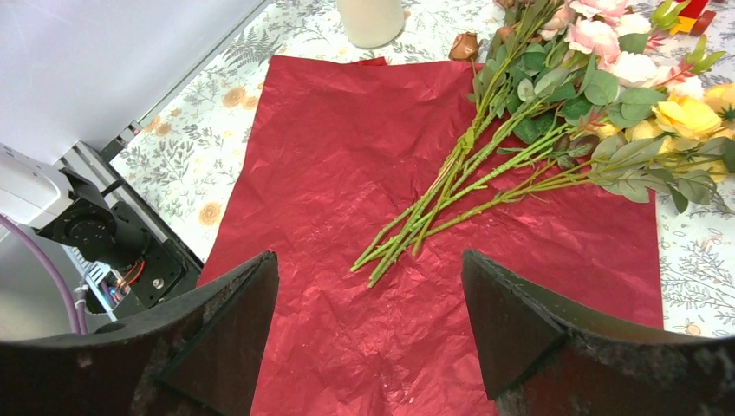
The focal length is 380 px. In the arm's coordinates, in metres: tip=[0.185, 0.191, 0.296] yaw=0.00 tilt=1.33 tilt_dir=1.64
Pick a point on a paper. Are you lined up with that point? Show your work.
Paper: at (371, 354)
Going straight down, the gripper lands at: (440, 340)
Error right in the picture ≈ -0.076 m
Error up in the picture ≈ -0.013 m
Picture right, in the arm's axes = (cos(yaw), sin(yaw)) = (cos(0.00), sin(0.00)) = (1.000, 0.000)
Picture up, in the arm's axes = (-sin(yaw), cos(yaw)) = (0.000, 1.000)
Move = error right × picture right + error up × picture up = -0.076 × (1.000, 0.000) + (-0.013) × (0.000, 1.000) = (-0.076, -0.013) m
New position = tip + move = (0.185, 0.191) + (-0.076, -0.013) = (0.109, 0.178) m
Distance to move = √((-0.076)² + (-0.013)²) = 0.077 m
Lined up (within 0.02 m)? 0.077 ≥ 0.02, so no
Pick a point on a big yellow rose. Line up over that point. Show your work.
Big yellow rose: at (687, 117)
Going straight down, the gripper lands at: (440, 340)
Error right in the picture ≈ 0.269 m
Error up in the picture ≈ 0.199 m
Picture right, in the arm's axes = (cos(yaw), sin(yaw)) = (cos(0.00), sin(0.00)) = (1.000, 0.000)
Picture up, in the arm's axes = (-sin(yaw), cos(yaw)) = (0.000, 1.000)
Move = error right × picture right + error up × picture up = 0.269 × (1.000, 0.000) + 0.199 × (0.000, 1.000) = (0.269, 0.199) m
New position = tip + move = (0.185, 0.191) + (0.269, 0.199) = (0.454, 0.390) m
Distance to move = √(0.269² + 0.199²) = 0.335 m
Lined up already (within 0.02 m)? 0.335 ≥ 0.02, so no
